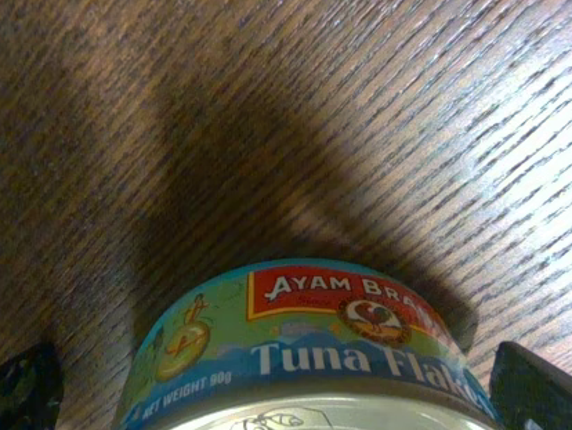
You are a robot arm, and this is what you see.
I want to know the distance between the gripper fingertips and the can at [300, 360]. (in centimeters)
3.3
